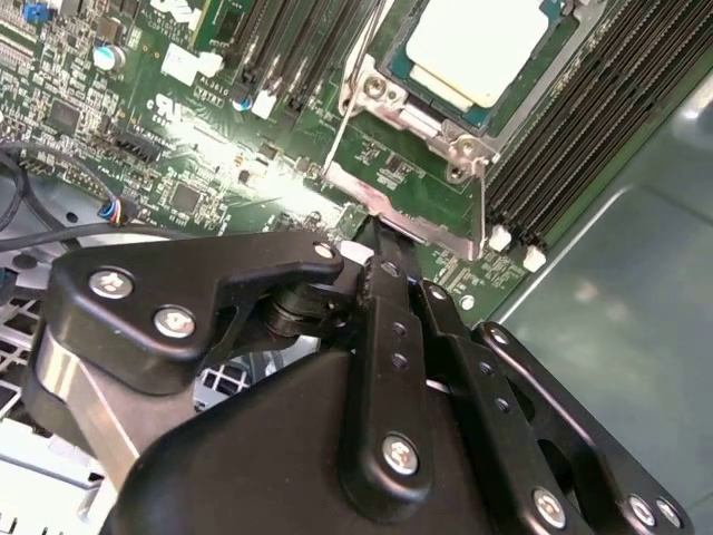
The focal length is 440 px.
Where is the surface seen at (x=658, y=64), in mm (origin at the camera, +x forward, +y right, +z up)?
(175, 122, 81)

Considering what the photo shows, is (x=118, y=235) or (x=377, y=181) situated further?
(x=118, y=235)

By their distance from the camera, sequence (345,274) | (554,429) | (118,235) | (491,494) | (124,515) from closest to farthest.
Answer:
(124,515) < (491,494) < (554,429) < (345,274) < (118,235)

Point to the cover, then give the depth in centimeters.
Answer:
(388, 95), 17.8 centimeters

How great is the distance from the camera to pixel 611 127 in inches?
7.29

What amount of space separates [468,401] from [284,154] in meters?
0.14

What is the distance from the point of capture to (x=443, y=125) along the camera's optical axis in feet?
0.60

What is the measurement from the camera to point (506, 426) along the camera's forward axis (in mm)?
79

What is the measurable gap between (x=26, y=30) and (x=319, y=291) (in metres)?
0.17

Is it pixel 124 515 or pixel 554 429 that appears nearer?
pixel 124 515

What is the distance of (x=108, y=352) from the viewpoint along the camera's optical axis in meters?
0.06

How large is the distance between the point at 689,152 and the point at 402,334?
15.6 cm

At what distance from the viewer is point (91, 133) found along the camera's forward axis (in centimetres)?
18.9

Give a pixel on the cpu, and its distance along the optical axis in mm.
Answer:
(472, 46), 166 mm

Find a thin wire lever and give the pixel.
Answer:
[351,106]

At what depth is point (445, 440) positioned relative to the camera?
0.08 m

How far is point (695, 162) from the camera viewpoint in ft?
0.54

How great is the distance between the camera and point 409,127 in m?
0.18

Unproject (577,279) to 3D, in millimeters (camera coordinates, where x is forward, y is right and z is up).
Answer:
(193, 98, -6)

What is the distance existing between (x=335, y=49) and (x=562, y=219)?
0.13 m
